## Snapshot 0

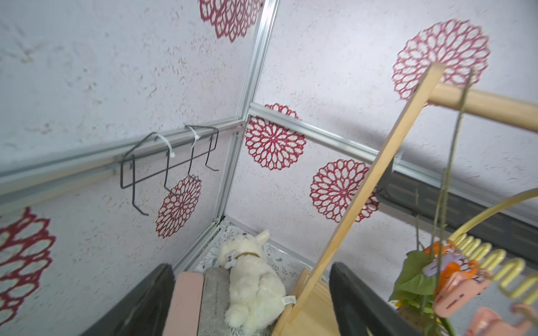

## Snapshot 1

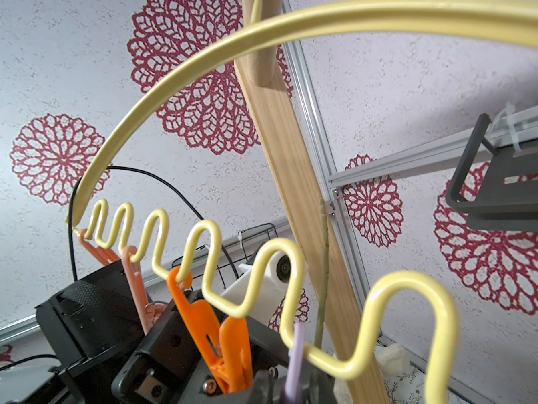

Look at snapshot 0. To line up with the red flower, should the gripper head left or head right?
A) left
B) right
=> A)
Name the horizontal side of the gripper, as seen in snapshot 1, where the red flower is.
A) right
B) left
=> A)
